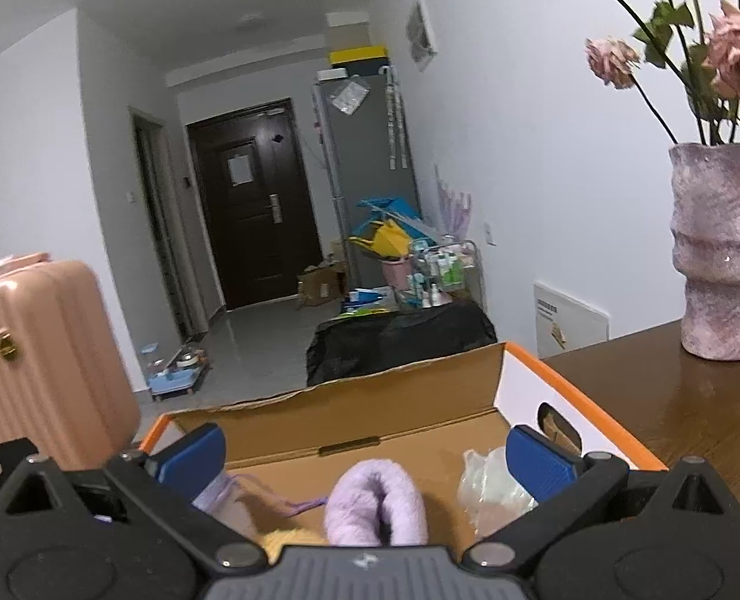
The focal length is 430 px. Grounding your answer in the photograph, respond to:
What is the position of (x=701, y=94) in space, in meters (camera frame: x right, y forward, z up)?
(0.320, 0.291, 0.206)

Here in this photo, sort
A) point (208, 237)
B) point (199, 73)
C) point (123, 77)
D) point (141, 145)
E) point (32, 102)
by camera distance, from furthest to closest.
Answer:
point (208, 237) → point (199, 73) → point (141, 145) → point (123, 77) → point (32, 102)

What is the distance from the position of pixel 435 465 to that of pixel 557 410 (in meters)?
0.113

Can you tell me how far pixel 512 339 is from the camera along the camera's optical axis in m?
1.715

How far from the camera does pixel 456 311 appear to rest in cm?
110.5

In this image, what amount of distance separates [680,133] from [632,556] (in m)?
0.829

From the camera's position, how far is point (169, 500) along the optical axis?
6.7cm

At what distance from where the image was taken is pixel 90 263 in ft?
7.473

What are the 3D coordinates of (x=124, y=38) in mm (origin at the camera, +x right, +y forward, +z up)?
(-1982, 2644, 2183)

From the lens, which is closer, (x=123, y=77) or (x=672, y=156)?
(x=672, y=156)

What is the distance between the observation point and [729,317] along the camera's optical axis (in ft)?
1.175

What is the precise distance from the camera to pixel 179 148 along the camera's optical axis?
159.15 inches

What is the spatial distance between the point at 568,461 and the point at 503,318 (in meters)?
1.737

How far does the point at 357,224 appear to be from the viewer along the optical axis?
113.61 inches

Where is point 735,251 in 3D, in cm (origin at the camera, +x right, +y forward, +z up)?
(37.9, 32.9, 5.8)

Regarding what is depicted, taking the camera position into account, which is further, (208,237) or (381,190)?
(208,237)

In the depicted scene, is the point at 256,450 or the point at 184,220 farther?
the point at 184,220

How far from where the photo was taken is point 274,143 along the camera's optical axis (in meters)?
4.386

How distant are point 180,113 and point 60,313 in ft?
15.409

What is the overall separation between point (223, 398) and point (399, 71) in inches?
92.66

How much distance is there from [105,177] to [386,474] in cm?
288.5

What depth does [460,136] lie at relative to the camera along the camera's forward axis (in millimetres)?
1825

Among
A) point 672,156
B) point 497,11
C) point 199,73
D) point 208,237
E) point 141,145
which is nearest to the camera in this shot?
point 672,156
